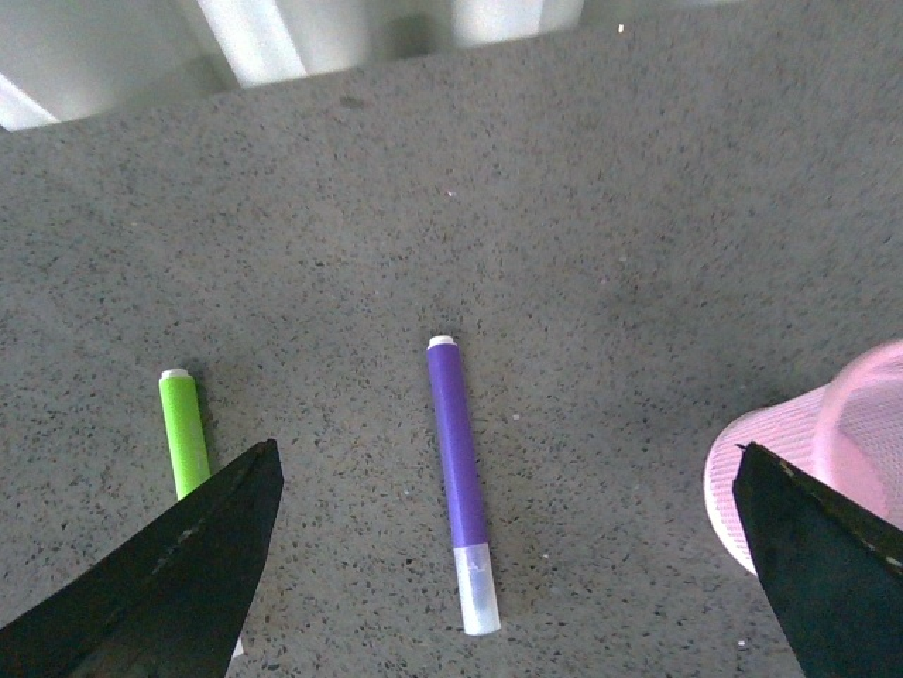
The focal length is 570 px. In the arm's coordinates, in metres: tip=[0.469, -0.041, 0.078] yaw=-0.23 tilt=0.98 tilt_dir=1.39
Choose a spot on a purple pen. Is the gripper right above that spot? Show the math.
Purple pen: pixel (455, 452)
Where the gripper would land: (486, 557)
Offset right in the image ≈ -0.015 m
Offset up in the image ≈ 0.045 m
Image right, in the arm's axes = (cos(yaw), sin(yaw)) = (cos(-0.23), sin(-0.23)) = (0.974, -0.228)
Image up, in the arm's axes = (-sin(yaw), cos(yaw)) = (0.228, 0.974)
Move = offset right × image right + offset up × image up = -0.015 × (0.974, -0.228) + 0.045 × (0.228, 0.974) = (-0.004, 0.047) m
New position = tip + move = (0.469, -0.041) + (-0.004, 0.047) = (0.465, 0.006) m
Distance to move = √((-0.004)² + 0.047²) = 0.047 m
Lined up (within 0.02 m)? 0.047 ≥ 0.02, so no
